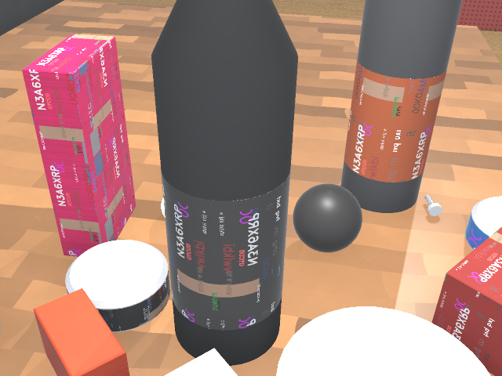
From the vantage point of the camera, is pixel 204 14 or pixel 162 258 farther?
pixel 162 258

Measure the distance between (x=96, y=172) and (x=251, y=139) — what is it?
0.21 m

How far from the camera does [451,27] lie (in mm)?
488

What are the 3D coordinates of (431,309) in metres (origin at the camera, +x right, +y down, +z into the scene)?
(0.158, 0.106, 0.469)

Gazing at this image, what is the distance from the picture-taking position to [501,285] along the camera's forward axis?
399 millimetres

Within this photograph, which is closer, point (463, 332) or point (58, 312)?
point (58, 312)

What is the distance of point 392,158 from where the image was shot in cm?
55.0

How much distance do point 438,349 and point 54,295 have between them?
325 millimetres

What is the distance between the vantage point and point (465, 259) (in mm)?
422

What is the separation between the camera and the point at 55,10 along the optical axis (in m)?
1.22

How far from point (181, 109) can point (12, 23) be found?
3.160 feet

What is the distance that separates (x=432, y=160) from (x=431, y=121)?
15.5 centimetres

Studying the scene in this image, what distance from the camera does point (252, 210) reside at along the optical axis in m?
0.34

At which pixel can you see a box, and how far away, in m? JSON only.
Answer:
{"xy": [82, 139], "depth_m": 0.443}

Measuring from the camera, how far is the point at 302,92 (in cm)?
86.1

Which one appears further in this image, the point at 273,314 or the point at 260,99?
the point at 273,314

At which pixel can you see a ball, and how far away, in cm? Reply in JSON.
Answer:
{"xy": [327, 218], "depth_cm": 48.9}

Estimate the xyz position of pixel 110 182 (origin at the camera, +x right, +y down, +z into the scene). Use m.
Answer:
(-0.133, -0.005, 0.510)

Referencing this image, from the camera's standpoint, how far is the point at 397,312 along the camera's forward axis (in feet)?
1.46
